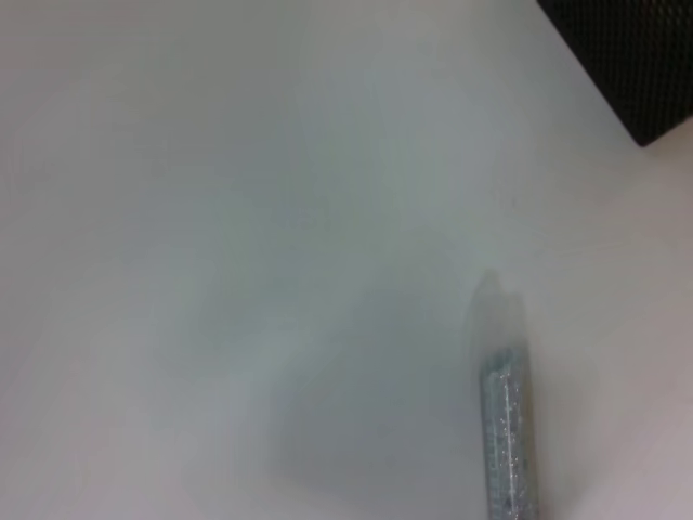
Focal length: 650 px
How far away does the spot at pixel column 667, row 237 sit from the point where this was shot? Reply in plain English.
Answer: It's 0.197 m away.
how far is it the spot at pixel column 321, row 467 to the spot at pixel column 258, row 229
Reply in plain English.
Answer: 0.074 m
What is the distance between the camera and the spot at pixel column 171, row 81? Reply in plain English.
Answer: Somewhere near 0.208 m.
what is distance of the spot at pixel column 663, row 348 to the camera
Reply in plain English.
Answer: It's about 0.194 m away.
Is the spot at pixel column 313, row 165 more distant from the camera than 0.1 m?
Answer: yes
Tell me how far into the scene the spot at pixel column 317, row 109 sits, measured from the camera. Reply in plain English.
Answer: Somewhere near 0.206 m.
At what distance from the camera does the spot at pixel column 258, row 229 appear? Reply in plain English.
Answer: The camera is 0.202 m from the spot at pixel column 258, row 229.
